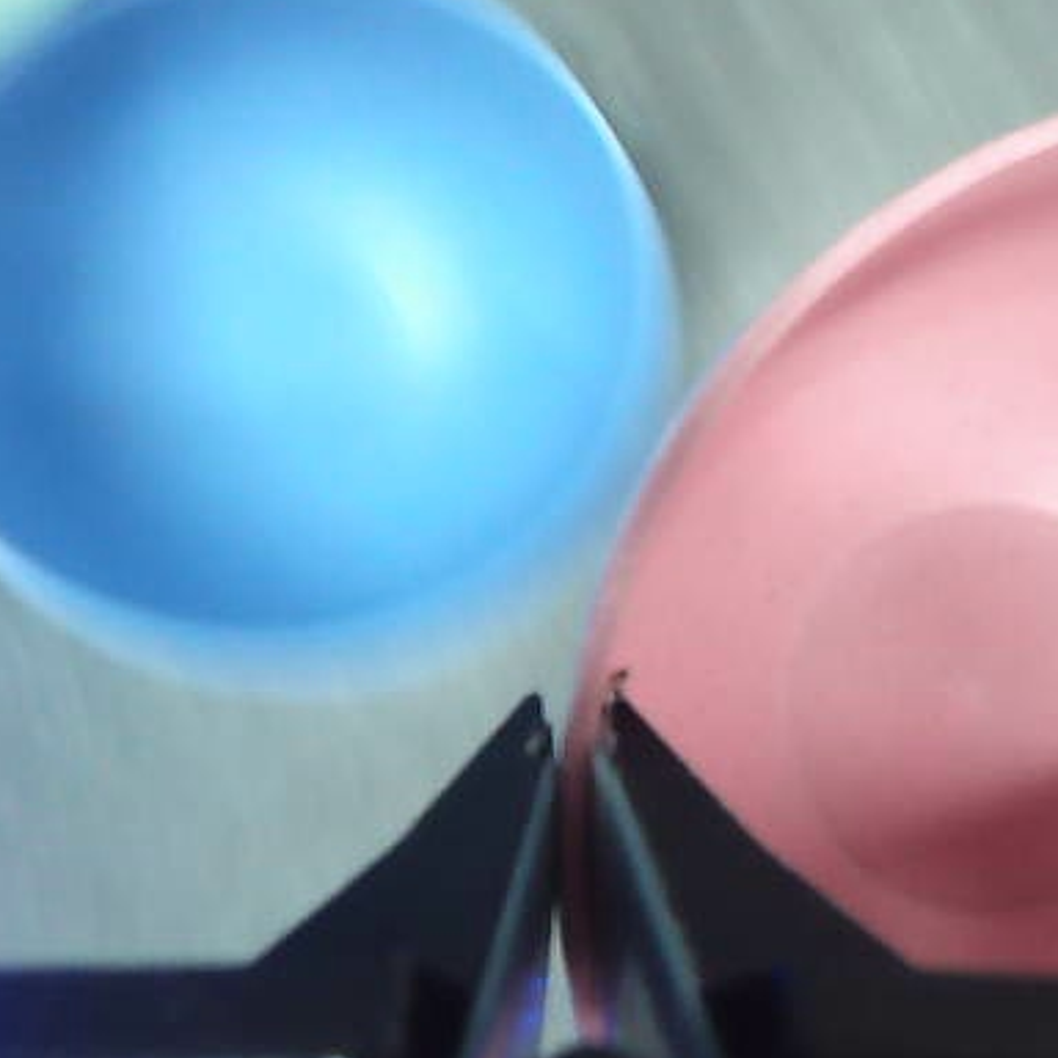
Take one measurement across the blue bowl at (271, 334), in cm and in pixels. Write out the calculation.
Actual size ~ 13.5 cm
Opposite edges: (53, 28), (494, 596)
Apparent size = sqrt((494 - 53)**2 + (596 - 28)**2) = 719 px
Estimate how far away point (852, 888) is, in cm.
16.5
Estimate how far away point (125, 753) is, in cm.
29.1
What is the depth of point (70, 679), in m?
0.289
